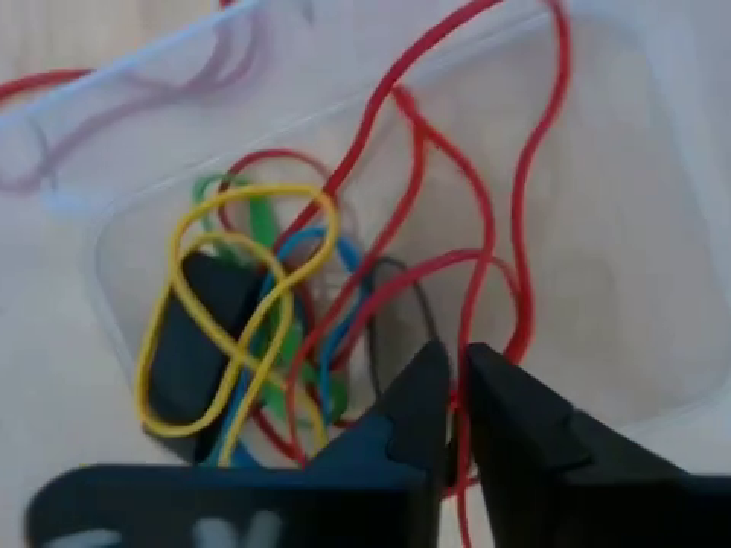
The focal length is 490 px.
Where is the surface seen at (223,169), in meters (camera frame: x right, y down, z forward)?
(-0.041, -0.030, 0.145)

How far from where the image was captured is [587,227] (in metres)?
0.134

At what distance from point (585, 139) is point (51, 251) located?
161mm

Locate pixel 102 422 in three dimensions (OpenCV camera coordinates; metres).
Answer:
(-0.083, 0.047, 0.161)

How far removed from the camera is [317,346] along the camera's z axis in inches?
5.43

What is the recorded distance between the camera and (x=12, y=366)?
0.163m

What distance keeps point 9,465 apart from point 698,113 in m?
0.235

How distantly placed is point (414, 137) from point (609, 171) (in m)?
0.054

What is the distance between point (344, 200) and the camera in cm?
14.1

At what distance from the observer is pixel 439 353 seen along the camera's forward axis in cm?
9.8

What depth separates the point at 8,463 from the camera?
0.167 m

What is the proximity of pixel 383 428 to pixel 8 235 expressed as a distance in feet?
0.487

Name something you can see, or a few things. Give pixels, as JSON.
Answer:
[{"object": "long red band", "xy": [491, 213]}]

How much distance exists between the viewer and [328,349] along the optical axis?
0.134 metres

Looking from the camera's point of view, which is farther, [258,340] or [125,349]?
[125,349]

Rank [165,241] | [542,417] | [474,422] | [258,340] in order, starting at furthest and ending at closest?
[165,241]
[258,340]
[474,422]
[542,417]

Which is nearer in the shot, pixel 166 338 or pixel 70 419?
pixel 166 338

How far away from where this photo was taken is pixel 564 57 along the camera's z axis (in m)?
0.130
